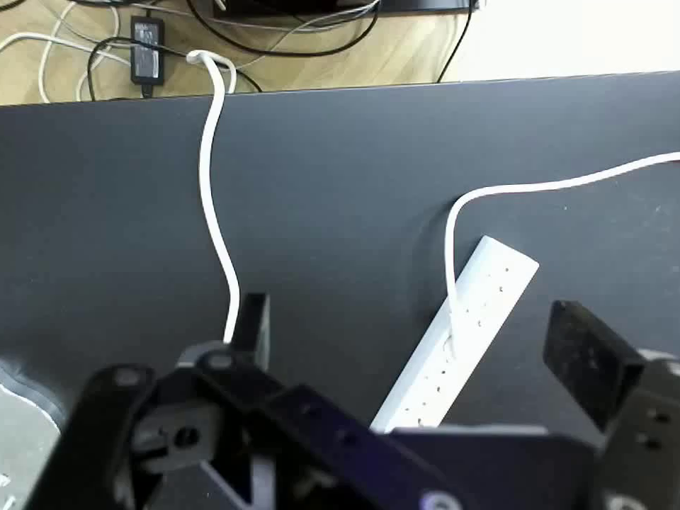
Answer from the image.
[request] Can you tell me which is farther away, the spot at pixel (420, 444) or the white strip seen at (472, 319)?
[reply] white strip seen at (472, 319)
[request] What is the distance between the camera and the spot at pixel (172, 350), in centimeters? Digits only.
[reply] 53.8
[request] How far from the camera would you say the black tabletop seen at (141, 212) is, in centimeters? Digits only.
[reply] 49.8
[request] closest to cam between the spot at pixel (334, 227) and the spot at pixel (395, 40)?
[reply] spot at pixel (334, 227)
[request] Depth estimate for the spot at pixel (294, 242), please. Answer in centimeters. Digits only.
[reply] 52.3
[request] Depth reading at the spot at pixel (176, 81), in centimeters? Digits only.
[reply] 134.9
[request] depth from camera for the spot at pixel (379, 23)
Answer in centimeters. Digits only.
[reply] 139.3
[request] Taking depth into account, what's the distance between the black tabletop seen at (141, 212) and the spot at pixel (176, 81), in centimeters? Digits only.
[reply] 97.5
